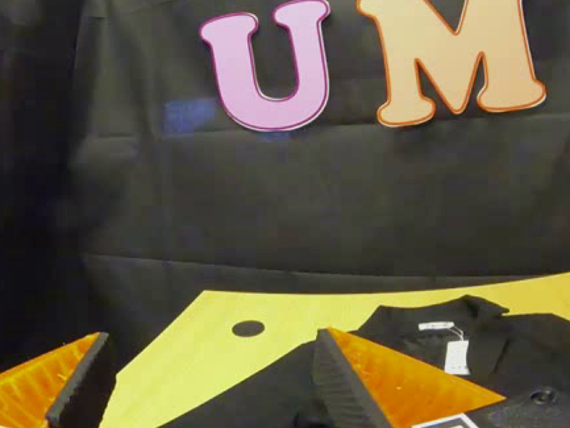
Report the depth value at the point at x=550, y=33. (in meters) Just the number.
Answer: 0.630
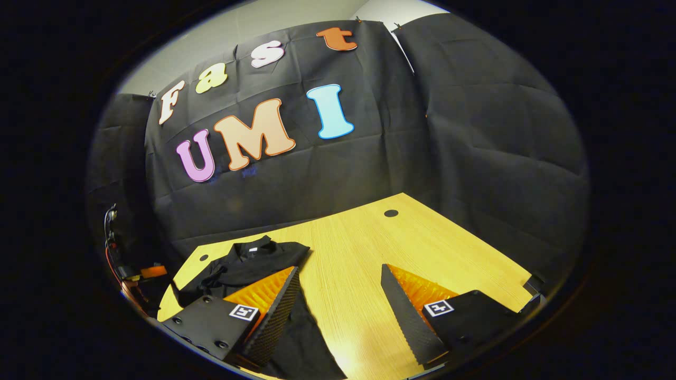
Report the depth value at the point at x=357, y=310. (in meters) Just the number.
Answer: 0.267
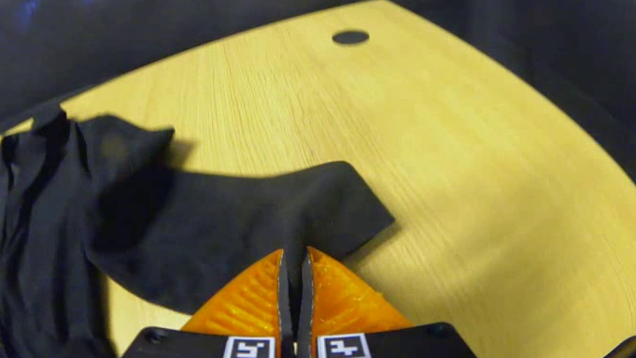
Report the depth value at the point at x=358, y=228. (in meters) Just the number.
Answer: 0.192
